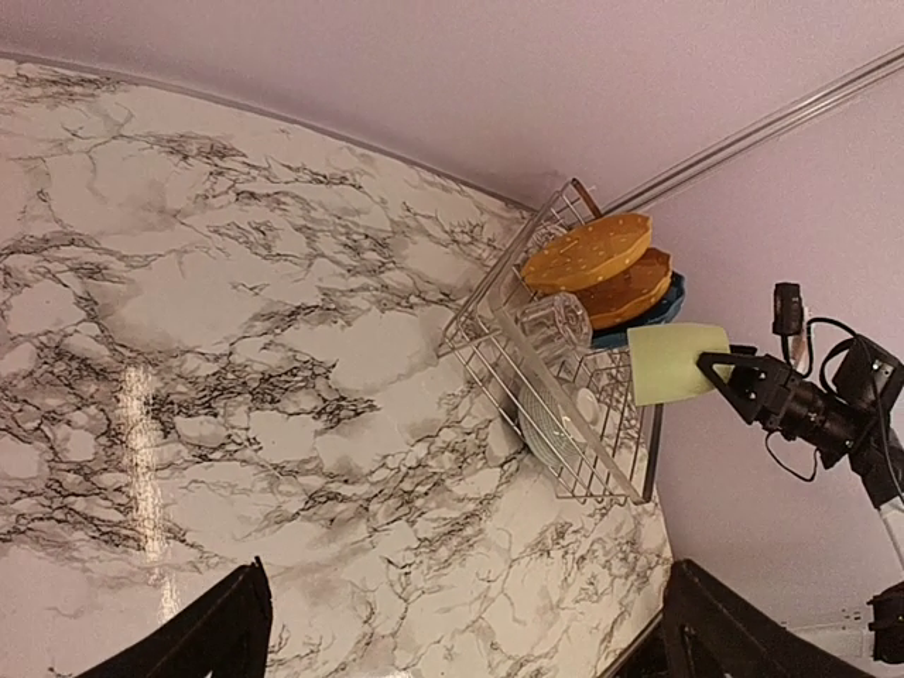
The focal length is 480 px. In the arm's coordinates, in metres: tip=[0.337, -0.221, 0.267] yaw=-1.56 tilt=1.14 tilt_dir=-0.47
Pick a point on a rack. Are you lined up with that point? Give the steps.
Rack: at (610, 466)
Spot straight below the gripper: (188, 568)
Error right in the image ≈ 0.361 m
Error up in the image ≈ 0.118 m
Image right, in the arm's axes = (cos(yaw), sin(yaw)) = (cos(-1.56), sin(-1.56)) = (0.011, -1.000)
Image up, in the arm's axes = (-sin(yaw), cos(yaw)) = (1.000, 0.011)
Move = error right × image right + error up × image up = 0.361 × (0.011, -1.000) + 0.118 × (1.000, 0.011) = (0.122, -0.360) m
Target = tip + move = (0.337, -0.221) + (0.122, -0.360) = (0.459, -0.581) m
Distance to move = √(0.122² + (-0.360)²) = 0.380 m
Lined up (within 0.02 m)? 0.380 ≥ 0.02, so no
